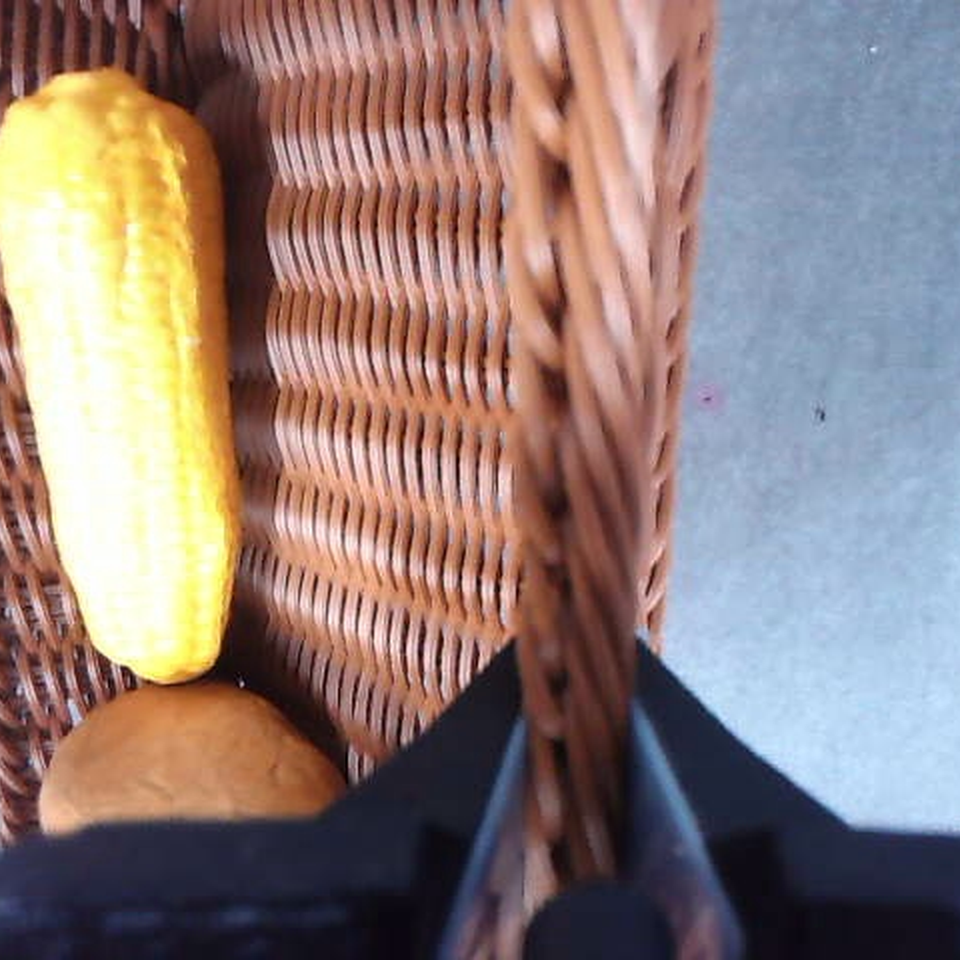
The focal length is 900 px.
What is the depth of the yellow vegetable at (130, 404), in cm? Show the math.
Real size ≈ 13.7 cm
Endpoints: (89, 73), (165, 681)
Size in pixels = √((165 − 89)² + (681 − 73)²) = 613 px
Depth = focal length × real size ÷ size in pixels = 900 × 13.7 ÷ 613 = 20.1 cm
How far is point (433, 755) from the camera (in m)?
0.091
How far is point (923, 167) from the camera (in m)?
0.287
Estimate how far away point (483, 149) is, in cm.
17.0
